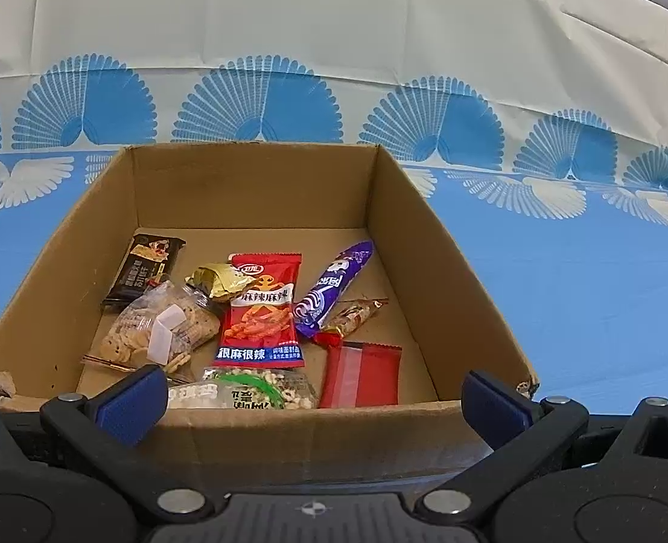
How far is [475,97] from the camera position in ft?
2.329

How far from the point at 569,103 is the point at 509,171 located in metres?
0.191

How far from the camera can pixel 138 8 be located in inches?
22.58

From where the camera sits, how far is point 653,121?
766 millimetres

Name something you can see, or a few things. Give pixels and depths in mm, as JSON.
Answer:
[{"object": "flat red sachet", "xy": [362, 377], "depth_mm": 296}, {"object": "purple wrapped bar", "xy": [332, 289], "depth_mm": 366}, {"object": "red chilli-strip packet", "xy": [264, 310], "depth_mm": 338}, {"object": "dark packet", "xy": [145, 271], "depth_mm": 379}, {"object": "open brown cardboard box", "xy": [441, 235], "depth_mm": 287}]

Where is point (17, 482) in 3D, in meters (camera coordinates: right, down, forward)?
(-0.048, 0.033, 0.051)

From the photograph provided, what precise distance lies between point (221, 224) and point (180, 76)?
12.29 inches

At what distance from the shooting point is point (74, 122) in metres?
0.621

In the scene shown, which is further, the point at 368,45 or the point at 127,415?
the point at 368,45

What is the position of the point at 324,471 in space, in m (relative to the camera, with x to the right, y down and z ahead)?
(-0.004, 0.086, 0.180)

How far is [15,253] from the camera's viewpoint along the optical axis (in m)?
0.454

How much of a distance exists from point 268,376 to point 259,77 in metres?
0.534

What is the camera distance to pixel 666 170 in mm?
810

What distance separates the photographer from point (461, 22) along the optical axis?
2.152 ft

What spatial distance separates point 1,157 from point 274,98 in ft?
1.620

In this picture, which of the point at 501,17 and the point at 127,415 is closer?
the point at 127,415

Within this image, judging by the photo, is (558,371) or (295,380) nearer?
(295,380)

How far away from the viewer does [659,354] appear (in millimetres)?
385
